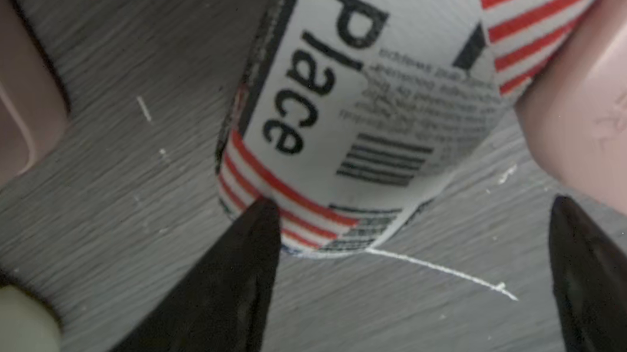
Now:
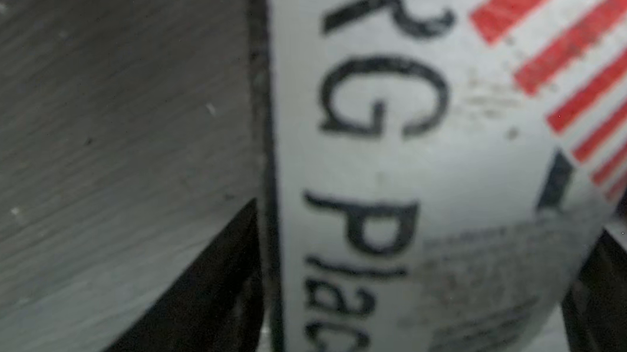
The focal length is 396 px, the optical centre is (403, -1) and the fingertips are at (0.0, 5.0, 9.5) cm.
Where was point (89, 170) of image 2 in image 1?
[218, 112]
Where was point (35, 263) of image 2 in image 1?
[174, 196]
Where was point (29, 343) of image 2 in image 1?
[163, 270]
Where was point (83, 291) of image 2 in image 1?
[209, 218]
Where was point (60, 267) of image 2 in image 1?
[192, 198]
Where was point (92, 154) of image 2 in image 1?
[222, 98]
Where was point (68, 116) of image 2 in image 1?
[206, 69]
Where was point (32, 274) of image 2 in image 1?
[171, 206]
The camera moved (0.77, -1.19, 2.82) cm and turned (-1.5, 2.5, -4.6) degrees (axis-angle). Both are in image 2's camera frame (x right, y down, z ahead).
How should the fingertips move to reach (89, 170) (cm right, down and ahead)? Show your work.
Match in image 1: (218, 112)
Lens distortion: small
Without the rotation = (218, 112) rotated by (1.5, -2.5, 4.6) degrees = (190, 87)
Disparity in x = 190 - 89 = 101 px
Pixels from centre = 190 - 403 = -213 px
Depth = (focal length × move right - pixels from centre × move ahead) / disparity = (396 × 0.77 - (-213) × 2.82) / 101 = (304.92 - (-600.66)) / 101 = 905.58 / 101 = 9.0 cm
Right of the camera ≈ -7.2 cm
Down from the camera ≈ 3.6 cm
Offset = (right, down, depth) - fingertips = (-7.2, 3.6, 9.0) - (0.0, 5.0, 9.5) = (-7.2, -1.4, -0.5) cm
Between the fingers? no
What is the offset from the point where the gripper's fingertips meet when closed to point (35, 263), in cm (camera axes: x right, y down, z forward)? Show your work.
Match in image 1: (174, 196)
Lens distortion: small
Without the rotation = (174, 196) rotated by (1.5, -2.5, 4.6) degrees = (138, 169)
Disparity in x = 138 - 35 = 103 px
Pixels from centre = 138 - 403 = -265 px
Depth = (focal length × move right - pixels from centre × move ahead) / disparity = (396 × 0.77 - (-265) × 2.82) / 103 = (304.92 - (-747.3)) / 103 = 1052.22 / 103 = 10.2 cm
Right of the camera ≈ -9.5 cm
Down from the camera ≈ 6.4 cm
Offset = (right, down, depth) - fingertips = (-9.5, 6.4, 10.2) - (0.0, 5.0, 9.5) = (-9.5, 1.4, 0.7) cm
Between the fingers? no
